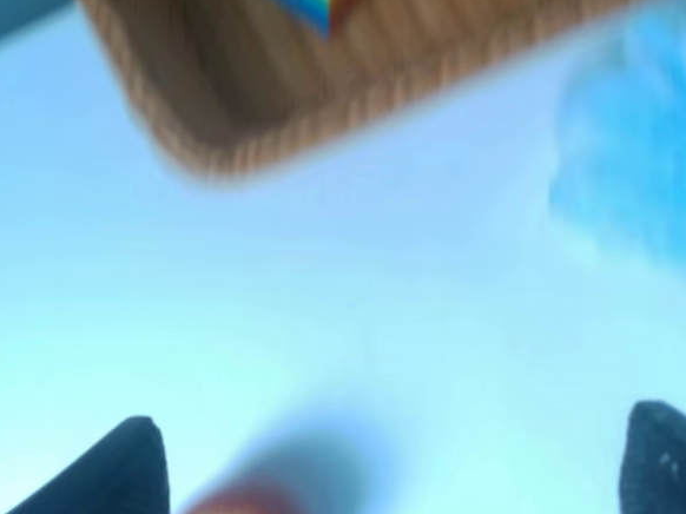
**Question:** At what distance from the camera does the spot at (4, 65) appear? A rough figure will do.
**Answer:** The camera sees the spot at (4, 65) at a depth of 45 centimeters.

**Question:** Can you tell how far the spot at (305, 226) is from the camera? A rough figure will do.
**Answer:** The camera depth at the spot at (305, 226) is 44 centimeters.

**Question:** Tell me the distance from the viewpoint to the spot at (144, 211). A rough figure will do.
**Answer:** The camera depth at the spot at (144, 211) is 44 centimeters.

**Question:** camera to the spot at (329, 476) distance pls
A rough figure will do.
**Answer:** Along the camera's viewing axis, the spot at (329, 476) is 42 centimeters out.

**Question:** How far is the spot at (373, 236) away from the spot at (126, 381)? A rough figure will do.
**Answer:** In the real scene, the spot at (373, 236) and the spot at (126, 381) are separated by 17 centimeters, point to point.

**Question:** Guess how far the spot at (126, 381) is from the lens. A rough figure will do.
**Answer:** The camera depth at the spot at (126, 381) is 43 centimeters.

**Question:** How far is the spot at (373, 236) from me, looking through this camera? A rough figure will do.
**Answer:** The depth of the spot at (373, 236) is 43 centimeters.

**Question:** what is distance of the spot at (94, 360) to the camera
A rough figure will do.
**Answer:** Looking through the camera, the spot at (94, 360) is about 44 centimeters away.

